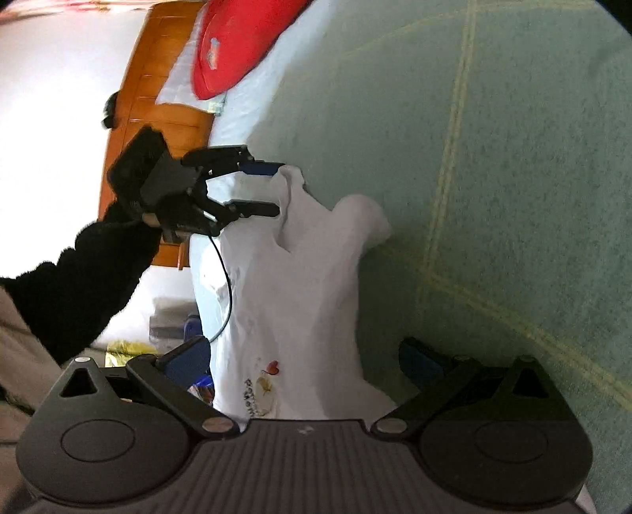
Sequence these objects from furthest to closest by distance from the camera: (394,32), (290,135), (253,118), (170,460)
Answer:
(253,118) → (290,135) → (394,32) → (170,460)

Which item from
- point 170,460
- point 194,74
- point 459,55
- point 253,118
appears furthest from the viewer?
point 194,74

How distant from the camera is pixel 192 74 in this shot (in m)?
0.985

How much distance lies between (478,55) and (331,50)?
15.8cm

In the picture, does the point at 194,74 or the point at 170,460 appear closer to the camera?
the point at 170,460

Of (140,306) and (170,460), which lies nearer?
(170,460)

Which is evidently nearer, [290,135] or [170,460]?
[170,460]

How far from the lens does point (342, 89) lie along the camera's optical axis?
0.620 feet

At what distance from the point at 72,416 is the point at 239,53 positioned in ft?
2.365

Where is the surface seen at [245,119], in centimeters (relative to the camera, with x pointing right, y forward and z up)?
(-12.1, 51.3, 29.8)

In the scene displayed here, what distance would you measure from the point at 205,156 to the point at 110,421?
32.2 centimetres

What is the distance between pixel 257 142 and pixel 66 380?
40.5 centimetres

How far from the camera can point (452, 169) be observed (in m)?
0.116

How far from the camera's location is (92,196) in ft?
3.940

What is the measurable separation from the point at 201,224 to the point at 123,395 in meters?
0.238

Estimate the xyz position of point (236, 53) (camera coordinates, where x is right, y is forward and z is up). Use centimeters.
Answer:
(-16.6, 53.3, 51.1)

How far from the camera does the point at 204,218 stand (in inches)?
11.33

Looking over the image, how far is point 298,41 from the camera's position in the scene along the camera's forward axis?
289mm

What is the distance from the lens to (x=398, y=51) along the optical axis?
0.133m

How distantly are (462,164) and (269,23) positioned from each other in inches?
18.55

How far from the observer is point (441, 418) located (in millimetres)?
58

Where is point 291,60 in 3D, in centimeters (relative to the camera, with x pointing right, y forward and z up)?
(-2.0, 30.2, 26.9)

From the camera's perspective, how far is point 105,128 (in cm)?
106.8
